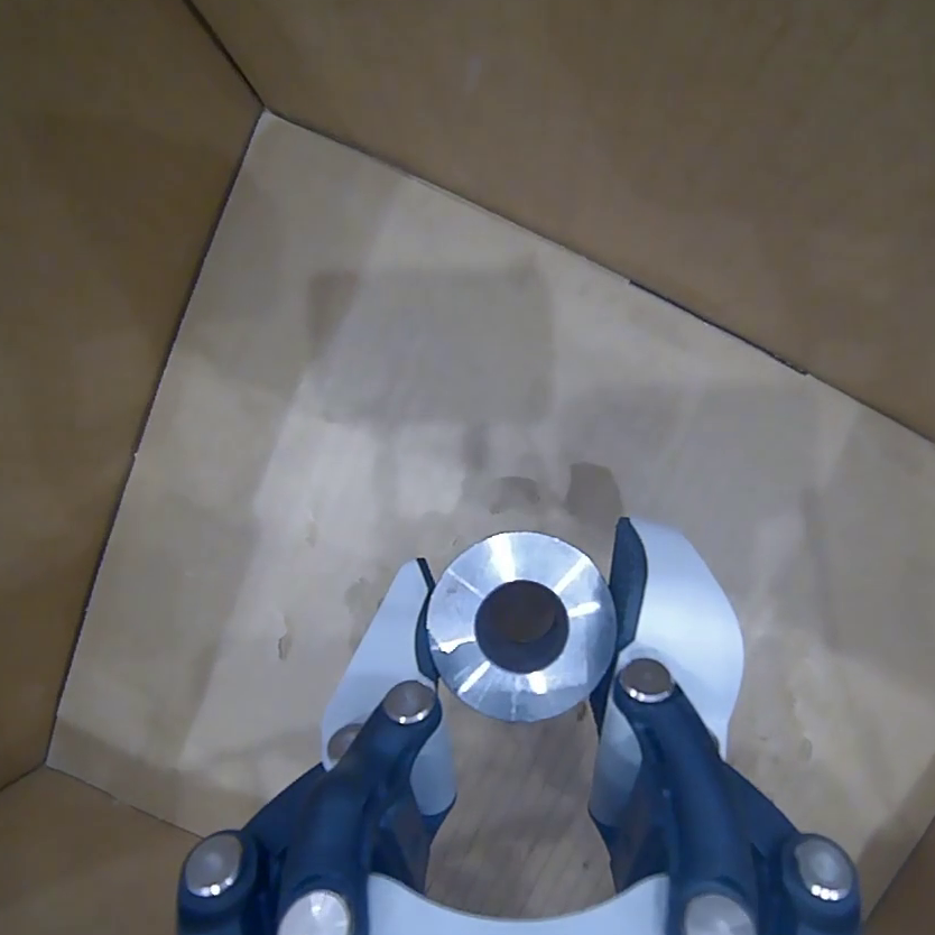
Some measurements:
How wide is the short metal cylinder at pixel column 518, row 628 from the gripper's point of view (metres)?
I'd estimate 0.036 m.

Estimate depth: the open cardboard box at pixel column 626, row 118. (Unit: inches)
I'd estimate 3.7 in.

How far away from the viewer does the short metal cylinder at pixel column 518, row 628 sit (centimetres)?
The camera is 10.2 cm from the short metal cylinder at pixel column 518, row 628.

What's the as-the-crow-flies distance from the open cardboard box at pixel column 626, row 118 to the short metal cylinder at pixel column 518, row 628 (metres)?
Somewhere around 0.095 m.

